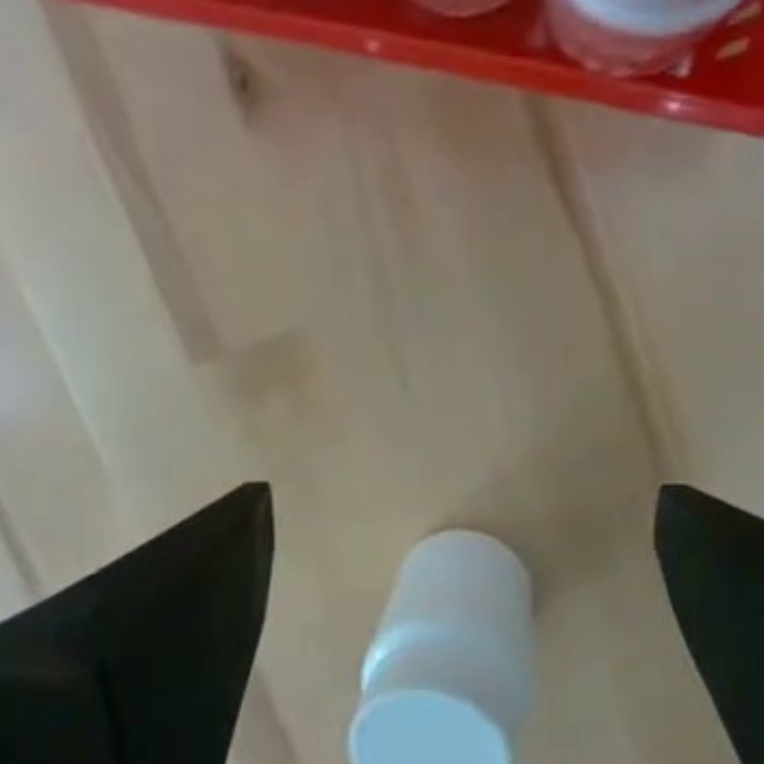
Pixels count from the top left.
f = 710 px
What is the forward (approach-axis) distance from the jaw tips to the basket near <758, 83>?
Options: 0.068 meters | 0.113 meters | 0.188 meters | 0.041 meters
0.041 meters
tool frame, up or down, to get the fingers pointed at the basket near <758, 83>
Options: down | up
up
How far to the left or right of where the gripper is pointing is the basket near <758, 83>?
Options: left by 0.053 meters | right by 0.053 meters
right by 0.053 meters
